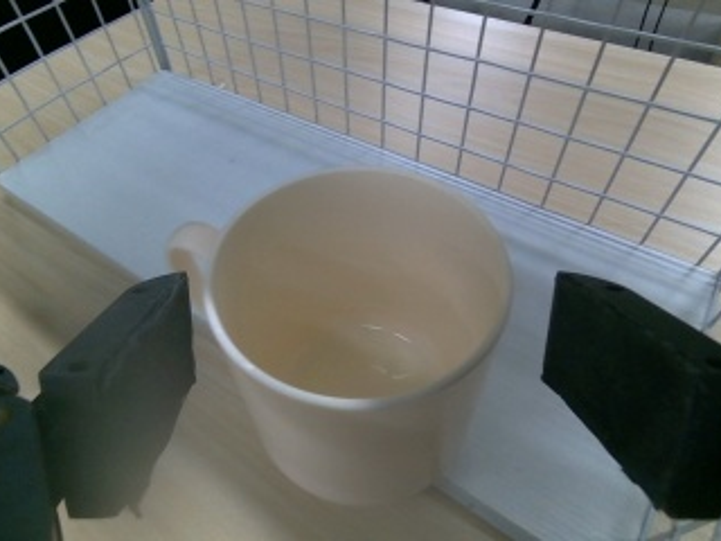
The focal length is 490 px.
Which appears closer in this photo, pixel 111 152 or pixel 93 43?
pixel 111 152

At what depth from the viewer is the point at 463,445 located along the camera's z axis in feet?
0.637

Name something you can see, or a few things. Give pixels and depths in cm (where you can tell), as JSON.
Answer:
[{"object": "mug", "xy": [354, 339], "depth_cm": 21.3}, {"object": "rack", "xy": [523, 125]}]

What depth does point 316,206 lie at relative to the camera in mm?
161

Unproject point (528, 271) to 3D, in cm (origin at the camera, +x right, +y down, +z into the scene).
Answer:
(8.2, 0.1, 24.7)

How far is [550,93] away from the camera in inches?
14.25

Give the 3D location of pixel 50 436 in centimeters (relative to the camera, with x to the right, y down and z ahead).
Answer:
(-4.1, 2.2, 6.2)

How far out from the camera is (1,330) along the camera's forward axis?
0.819ft

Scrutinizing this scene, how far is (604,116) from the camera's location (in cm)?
34.4

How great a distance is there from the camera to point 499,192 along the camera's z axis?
0.282m

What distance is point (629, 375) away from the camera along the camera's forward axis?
0.081 m

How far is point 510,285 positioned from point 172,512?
6.62 inches

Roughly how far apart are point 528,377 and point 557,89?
0.806 feet

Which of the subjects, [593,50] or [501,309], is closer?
[501,309]

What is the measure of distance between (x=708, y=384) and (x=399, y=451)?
8.1 cm

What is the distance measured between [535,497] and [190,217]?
0.222 metres

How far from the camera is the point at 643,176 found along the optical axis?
303mm

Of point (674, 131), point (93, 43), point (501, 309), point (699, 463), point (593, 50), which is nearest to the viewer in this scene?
point (699, 463)
